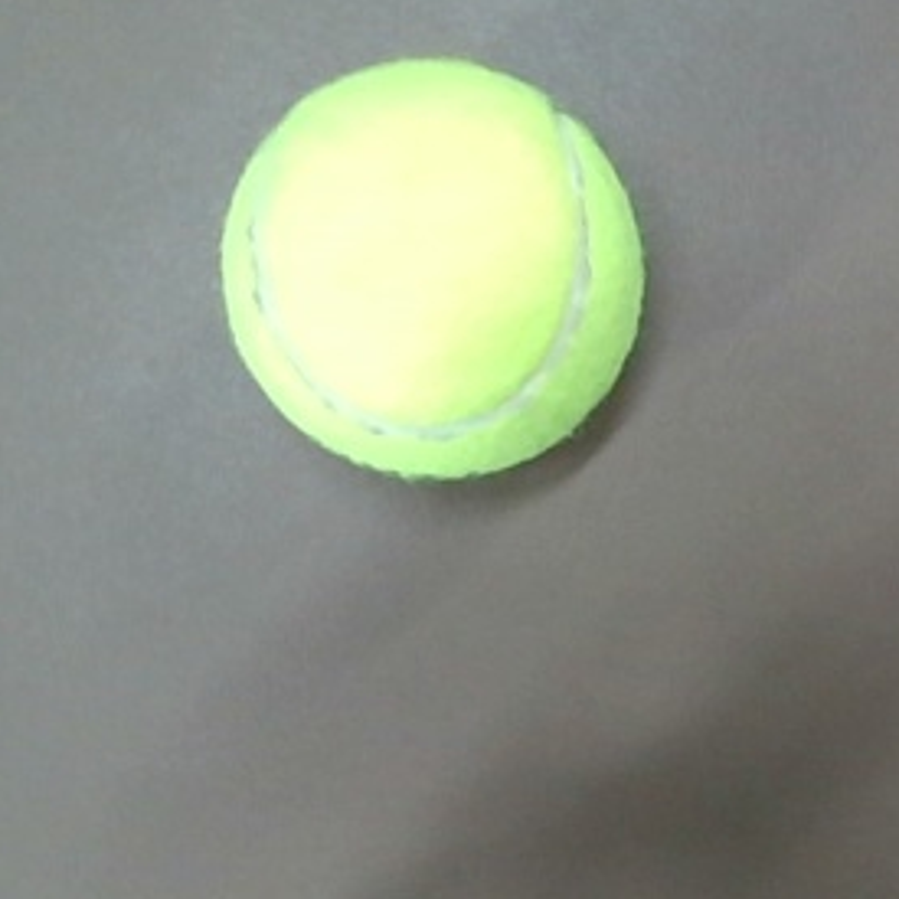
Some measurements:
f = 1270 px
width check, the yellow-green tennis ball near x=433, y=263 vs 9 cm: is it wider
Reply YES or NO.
NO

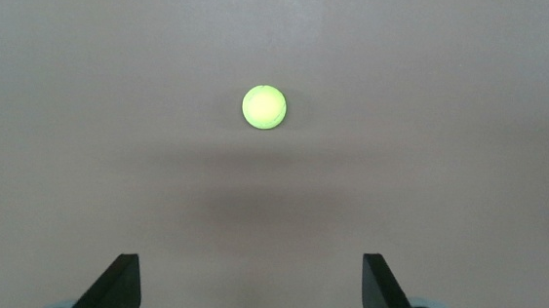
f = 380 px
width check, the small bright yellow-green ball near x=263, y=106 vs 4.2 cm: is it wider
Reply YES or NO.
YES

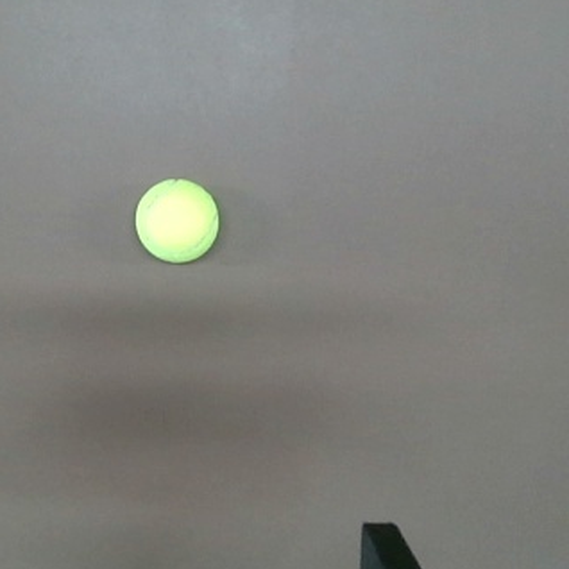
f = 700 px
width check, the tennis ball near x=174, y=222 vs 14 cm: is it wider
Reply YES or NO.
NO

